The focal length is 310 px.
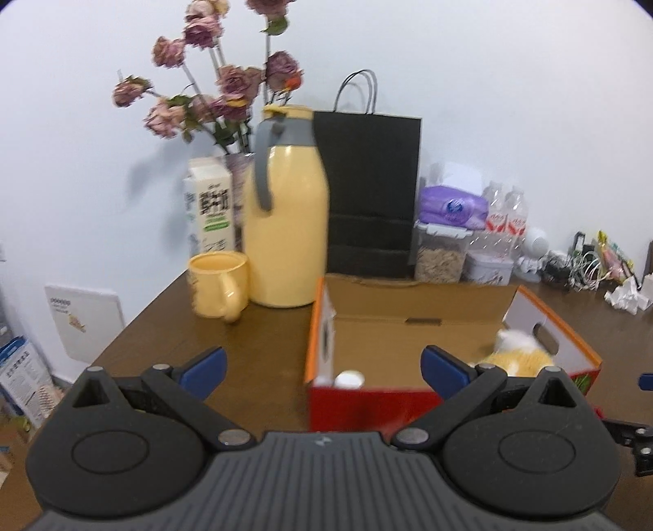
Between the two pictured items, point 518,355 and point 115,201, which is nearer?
point 518,355

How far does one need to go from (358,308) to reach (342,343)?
0.228ft

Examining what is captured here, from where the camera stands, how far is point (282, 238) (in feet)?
1.453

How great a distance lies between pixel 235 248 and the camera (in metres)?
0.581

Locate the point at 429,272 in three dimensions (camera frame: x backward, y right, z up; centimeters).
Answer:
(-58.6, 21.0, 0.1)

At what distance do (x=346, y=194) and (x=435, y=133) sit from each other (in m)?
0.268

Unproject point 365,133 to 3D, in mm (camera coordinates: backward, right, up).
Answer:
(-519, 76, 258)

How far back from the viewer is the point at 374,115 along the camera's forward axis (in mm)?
505

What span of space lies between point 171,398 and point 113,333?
1.039 m

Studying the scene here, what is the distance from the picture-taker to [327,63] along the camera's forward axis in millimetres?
556

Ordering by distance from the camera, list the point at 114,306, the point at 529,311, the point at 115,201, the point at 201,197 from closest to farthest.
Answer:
the point at 529,311
the point at 201,197
the point at 115,201
the point at 114,306

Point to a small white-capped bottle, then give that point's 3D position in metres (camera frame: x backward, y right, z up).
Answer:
(349, 378), at (-0.319, 0.027, -0.115)

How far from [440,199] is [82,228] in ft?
3.232

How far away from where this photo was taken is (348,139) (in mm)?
527

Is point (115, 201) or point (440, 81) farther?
point (115, 201)

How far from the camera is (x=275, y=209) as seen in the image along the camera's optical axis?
423 millimetres

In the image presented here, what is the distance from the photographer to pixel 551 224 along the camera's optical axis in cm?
65.7

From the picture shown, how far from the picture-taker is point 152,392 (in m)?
0.075
